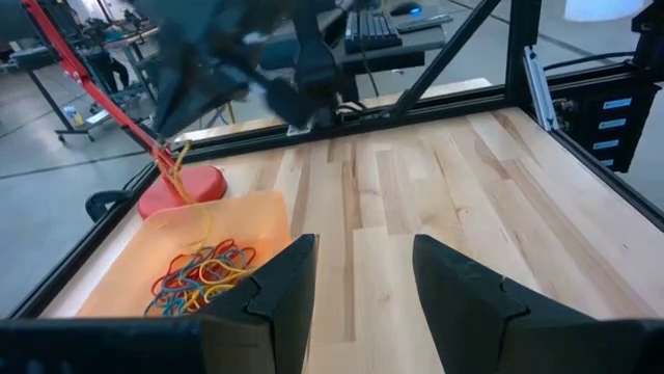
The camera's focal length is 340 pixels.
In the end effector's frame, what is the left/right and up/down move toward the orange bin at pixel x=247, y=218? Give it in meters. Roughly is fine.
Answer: To center the orange bin at pixel x=247, y=218 on the tool axis, the gripper moves 0.13 meters left and 0.13 meters down.
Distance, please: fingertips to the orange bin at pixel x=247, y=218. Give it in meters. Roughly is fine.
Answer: About 0.35 meters from the orange bin at pixel x=247, y=218.
